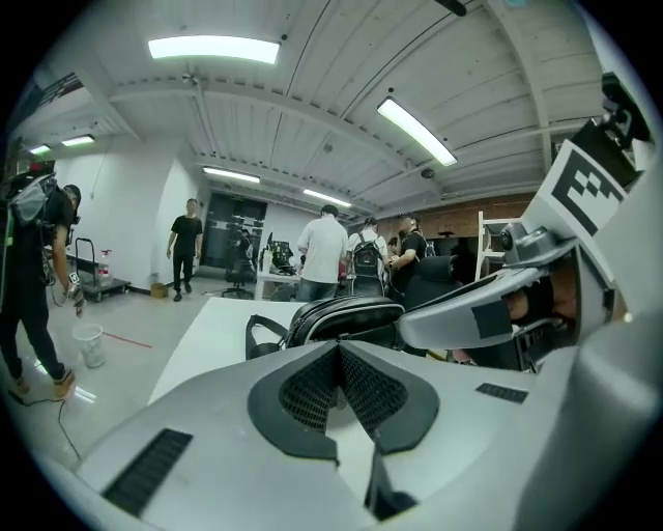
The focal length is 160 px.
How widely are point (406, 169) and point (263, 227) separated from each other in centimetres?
380.6

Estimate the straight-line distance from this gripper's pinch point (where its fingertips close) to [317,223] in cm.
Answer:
151.3

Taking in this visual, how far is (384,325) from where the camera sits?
258mm

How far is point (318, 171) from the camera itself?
2.993 m

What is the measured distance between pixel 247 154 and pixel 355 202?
111.32 inches

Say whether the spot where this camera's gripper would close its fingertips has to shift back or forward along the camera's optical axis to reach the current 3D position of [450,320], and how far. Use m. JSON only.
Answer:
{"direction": "back", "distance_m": 0.025}

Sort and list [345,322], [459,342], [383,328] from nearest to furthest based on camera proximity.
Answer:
[459,342] < [345,322] < [383,328]

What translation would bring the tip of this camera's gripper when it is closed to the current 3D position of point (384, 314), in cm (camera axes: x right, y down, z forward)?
(7.9, 3.3, 14.8)

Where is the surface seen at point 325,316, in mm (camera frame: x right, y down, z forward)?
(-11, 65, 191)

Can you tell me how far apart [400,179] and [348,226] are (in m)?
2.471

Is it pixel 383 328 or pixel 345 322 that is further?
pixel 383 328

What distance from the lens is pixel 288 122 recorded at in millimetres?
1708

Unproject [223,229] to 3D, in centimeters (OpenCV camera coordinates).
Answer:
(-312.2, -99.9, 380.5)

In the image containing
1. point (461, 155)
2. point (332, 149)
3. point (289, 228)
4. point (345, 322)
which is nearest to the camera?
point (345, 322)

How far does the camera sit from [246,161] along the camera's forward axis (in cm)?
269.5

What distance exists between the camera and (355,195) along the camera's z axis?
12.530 ft

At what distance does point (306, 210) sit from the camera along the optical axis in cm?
464.3

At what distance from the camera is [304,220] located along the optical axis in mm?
4629

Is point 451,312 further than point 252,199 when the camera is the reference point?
No

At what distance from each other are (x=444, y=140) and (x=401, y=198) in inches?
81.07

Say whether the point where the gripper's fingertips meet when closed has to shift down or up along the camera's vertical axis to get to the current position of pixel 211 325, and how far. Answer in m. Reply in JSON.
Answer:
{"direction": "down", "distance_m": 0.127}

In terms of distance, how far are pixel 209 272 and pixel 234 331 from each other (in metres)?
4.523

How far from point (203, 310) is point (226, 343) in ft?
0.784

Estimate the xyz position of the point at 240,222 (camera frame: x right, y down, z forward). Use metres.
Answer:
(-2.645, -1.211, 3.962)

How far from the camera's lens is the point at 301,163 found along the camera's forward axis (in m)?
2.744

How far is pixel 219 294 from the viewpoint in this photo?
2624 millimetres
